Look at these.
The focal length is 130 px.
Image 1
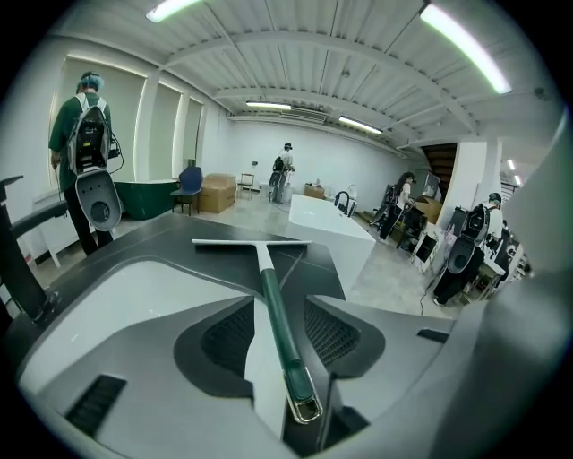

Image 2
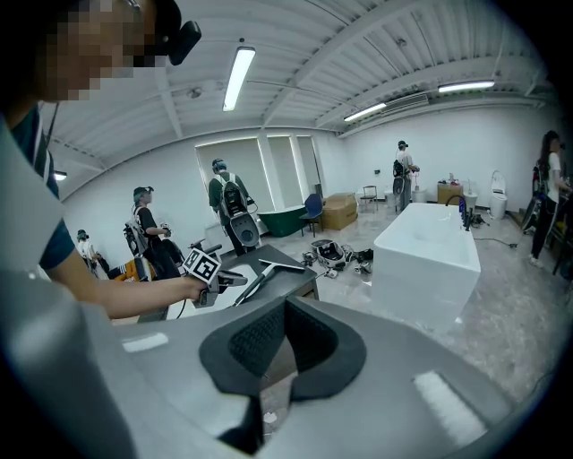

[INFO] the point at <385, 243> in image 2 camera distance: 0.87 m
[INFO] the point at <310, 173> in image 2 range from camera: 4.20 m
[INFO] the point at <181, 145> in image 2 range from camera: 2.29 m
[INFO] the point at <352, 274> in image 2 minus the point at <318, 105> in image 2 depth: -1.15 m
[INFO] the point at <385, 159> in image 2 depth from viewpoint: 3.51 m
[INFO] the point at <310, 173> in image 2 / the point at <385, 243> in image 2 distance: 3.83 m
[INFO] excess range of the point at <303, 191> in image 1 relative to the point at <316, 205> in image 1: 2.48 m
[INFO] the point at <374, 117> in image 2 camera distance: 3.01 m
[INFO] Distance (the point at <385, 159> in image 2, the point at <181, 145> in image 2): 5.68 m
